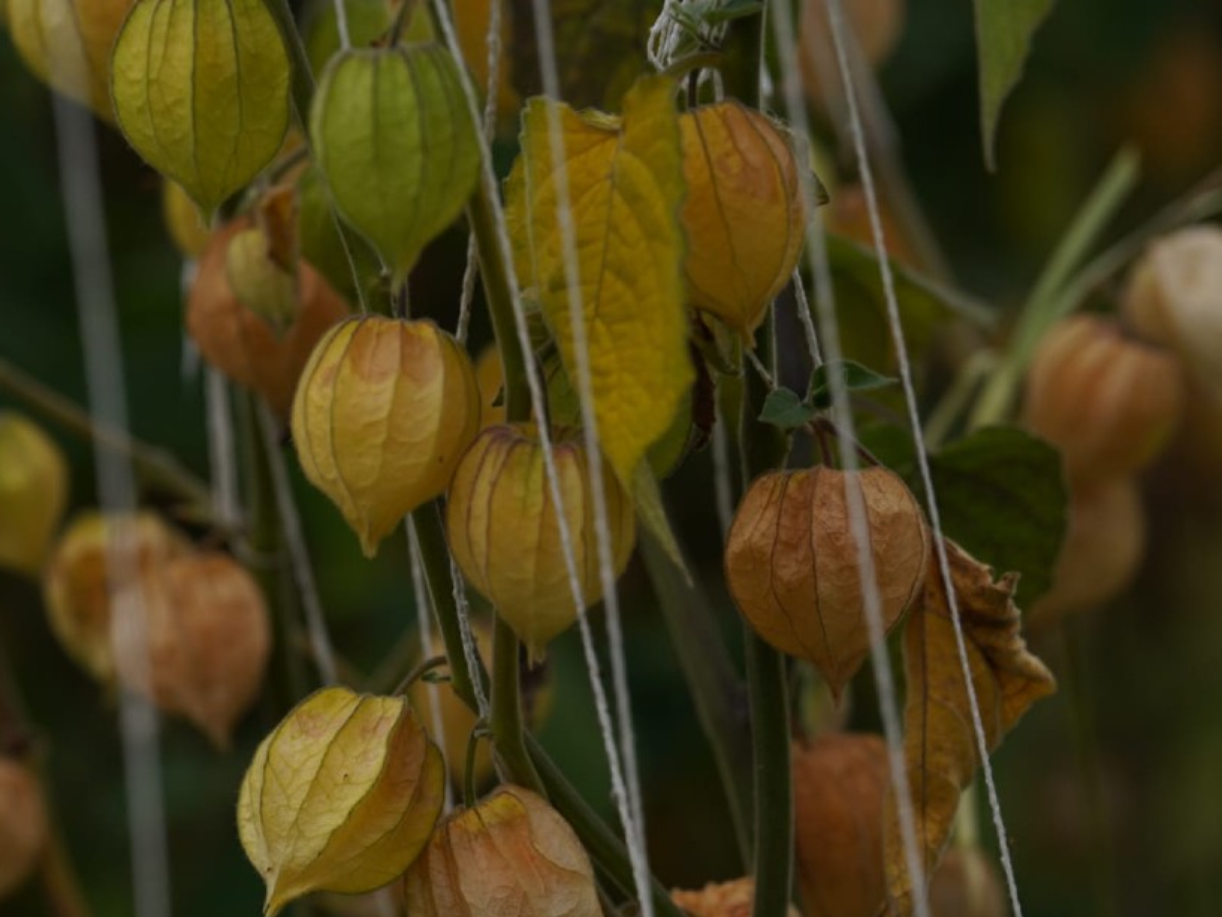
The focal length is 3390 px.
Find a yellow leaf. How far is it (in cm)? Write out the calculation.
Position in the image: (612, 256)
Edges: (591, 112), (630, 483)
Apparent size = √((630 - 591)² + (483 - 112)²) = 373 px
Physical size ≈ 6.5 cm
Depth = focal length × physical size / apparent size = 3390 × 6.5 / 373 = 59.1 cm
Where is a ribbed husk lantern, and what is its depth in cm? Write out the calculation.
Position in the image: (385, 418)
Edges: (361, 546), (406, 322)
Apparent size = √((406 - 361)² + (546 - 322)²) = 228 px
Physical size ≈ 4.2 cm
Depth = focal length × physical size / apparent size = 3390 × 4.2 / 228 = 62.4 cm
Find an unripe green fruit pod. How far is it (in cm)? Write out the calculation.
Position in the image: (395, 145)
Edges: (383, 50), (410, 271)
Apparent size = √((410 - 383)² + (271 - 50)²) = 223 px
Physical size ≈ 3.8 cm
Depth = focal length × physical size / apparent size = 3390 × 3.8 / 223 = 57.8 cm
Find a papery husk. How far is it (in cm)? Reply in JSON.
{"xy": [507, 907], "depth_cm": 62.6}
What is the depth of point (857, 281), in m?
0.84
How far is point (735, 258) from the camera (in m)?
0.61
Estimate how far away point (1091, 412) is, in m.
0.92
